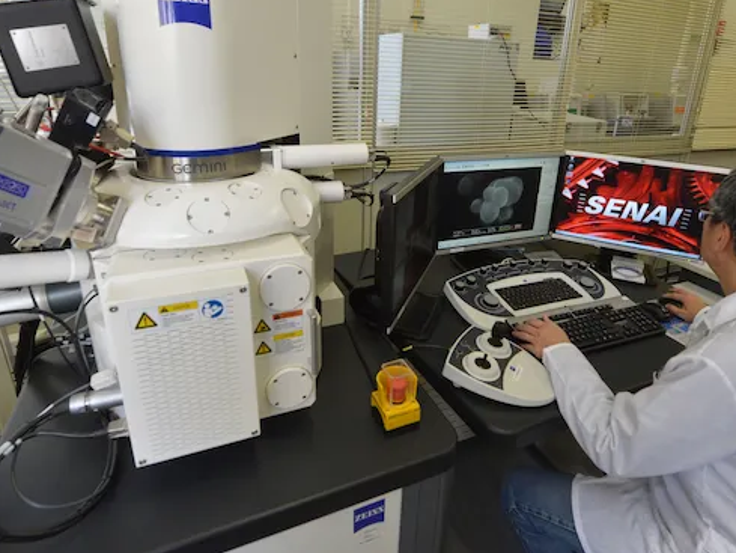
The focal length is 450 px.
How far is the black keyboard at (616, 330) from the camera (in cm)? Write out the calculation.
Edges: (565, 333), (667, 315)
Actual size ≈ 28.9 cm
Size in the image = sqrt((667 - 565)^2 + (333 - 315)^2) = 104 px
Distance = focal length * actual size / size in the image = 450 * 28.9 / 104 = 125.0 cm
